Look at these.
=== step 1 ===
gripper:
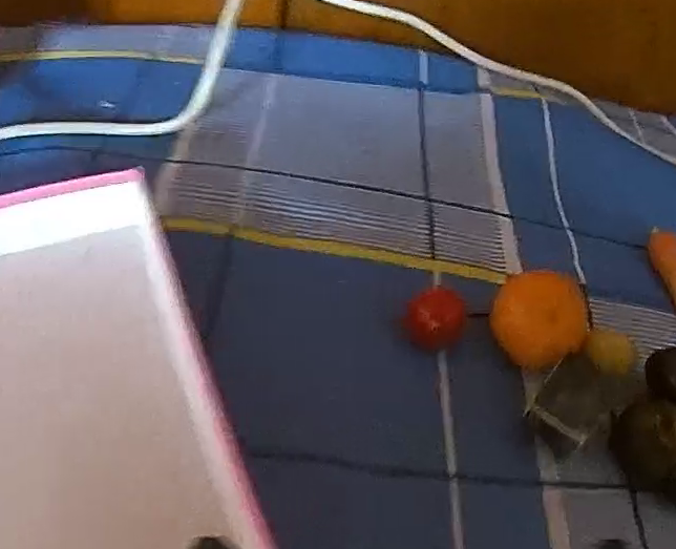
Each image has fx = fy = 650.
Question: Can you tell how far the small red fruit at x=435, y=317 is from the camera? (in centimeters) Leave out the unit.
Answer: 25.8

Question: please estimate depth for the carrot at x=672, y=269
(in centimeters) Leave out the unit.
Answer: 31.4

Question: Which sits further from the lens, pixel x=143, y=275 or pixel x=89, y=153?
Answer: pixel x=89, y=153

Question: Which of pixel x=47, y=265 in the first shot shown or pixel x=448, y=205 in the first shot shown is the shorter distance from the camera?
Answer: pixel x=47, y=265 in the first shot shown

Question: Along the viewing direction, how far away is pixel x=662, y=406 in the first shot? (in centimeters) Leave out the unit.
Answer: 23.4

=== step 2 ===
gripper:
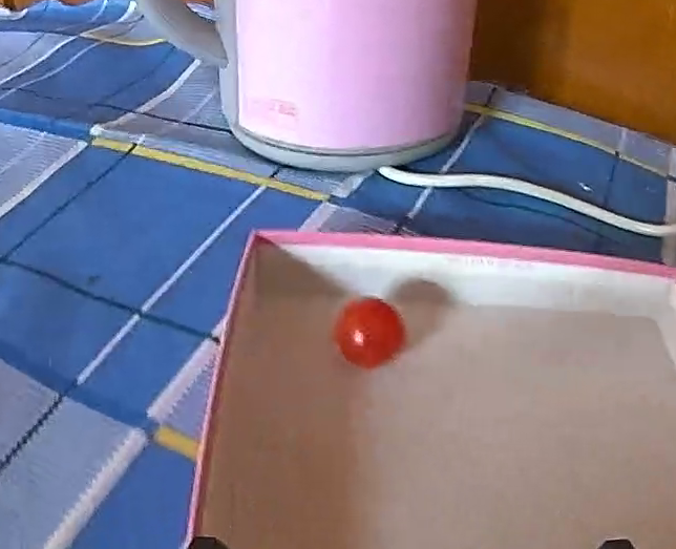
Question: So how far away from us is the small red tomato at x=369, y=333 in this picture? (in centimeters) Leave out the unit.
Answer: 22.9

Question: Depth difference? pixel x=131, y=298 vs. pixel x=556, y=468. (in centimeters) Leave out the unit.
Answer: 6.5

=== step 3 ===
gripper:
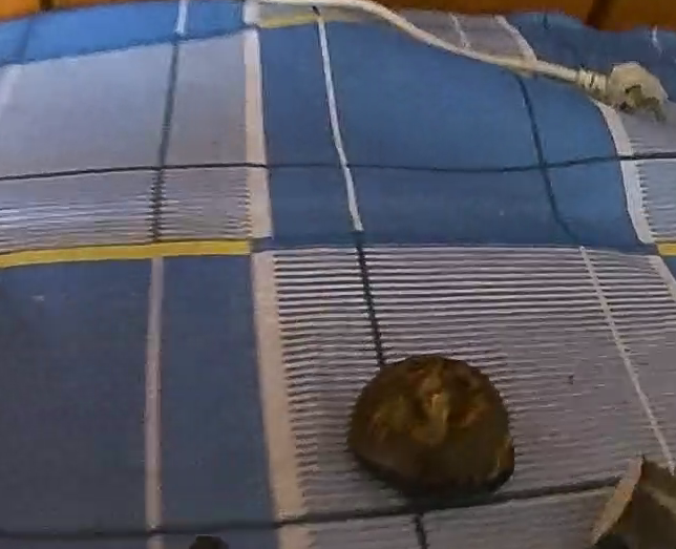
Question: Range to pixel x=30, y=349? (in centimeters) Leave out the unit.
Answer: 20.4

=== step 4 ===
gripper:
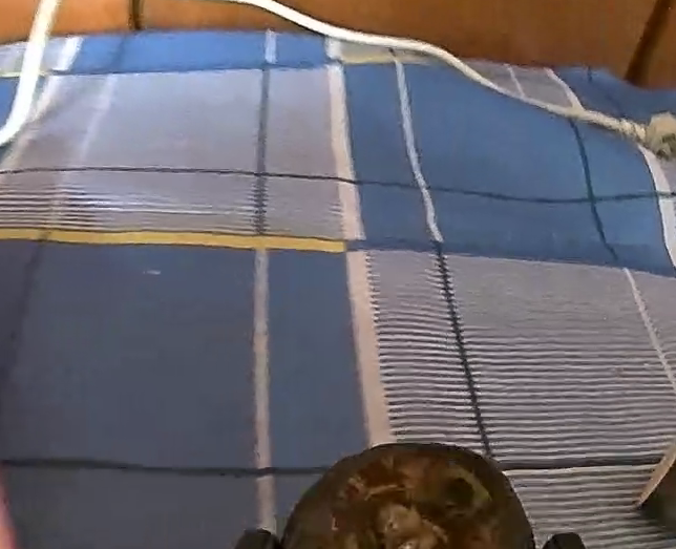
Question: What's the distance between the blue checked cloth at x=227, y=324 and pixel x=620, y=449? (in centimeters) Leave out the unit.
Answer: 15.6

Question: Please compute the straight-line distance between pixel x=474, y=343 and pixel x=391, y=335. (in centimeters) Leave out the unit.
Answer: 3.3

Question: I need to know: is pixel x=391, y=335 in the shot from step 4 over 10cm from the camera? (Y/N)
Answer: Y

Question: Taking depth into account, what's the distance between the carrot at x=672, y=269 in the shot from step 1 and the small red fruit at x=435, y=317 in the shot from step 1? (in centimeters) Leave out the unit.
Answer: 15.1

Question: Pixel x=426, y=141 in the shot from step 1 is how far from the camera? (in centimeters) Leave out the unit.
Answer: 37.2

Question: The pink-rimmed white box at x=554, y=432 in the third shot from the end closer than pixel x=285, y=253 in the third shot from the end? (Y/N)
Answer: Y

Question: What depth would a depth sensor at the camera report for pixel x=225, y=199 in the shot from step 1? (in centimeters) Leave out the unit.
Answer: 30.8

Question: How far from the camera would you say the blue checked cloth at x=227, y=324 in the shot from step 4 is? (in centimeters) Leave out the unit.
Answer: 24.0

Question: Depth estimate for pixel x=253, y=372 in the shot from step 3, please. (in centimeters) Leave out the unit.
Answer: 20.9

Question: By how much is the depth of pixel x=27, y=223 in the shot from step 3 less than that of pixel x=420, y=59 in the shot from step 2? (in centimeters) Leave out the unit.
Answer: 8.4

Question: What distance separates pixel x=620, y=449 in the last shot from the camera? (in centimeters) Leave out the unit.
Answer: 21.8

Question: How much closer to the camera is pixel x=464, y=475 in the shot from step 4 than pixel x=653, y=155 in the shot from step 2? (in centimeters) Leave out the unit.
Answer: 29.8

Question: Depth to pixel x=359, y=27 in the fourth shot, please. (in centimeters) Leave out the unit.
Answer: 44.7

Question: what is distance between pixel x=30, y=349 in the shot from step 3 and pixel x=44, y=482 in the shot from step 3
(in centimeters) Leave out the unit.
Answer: 5.0

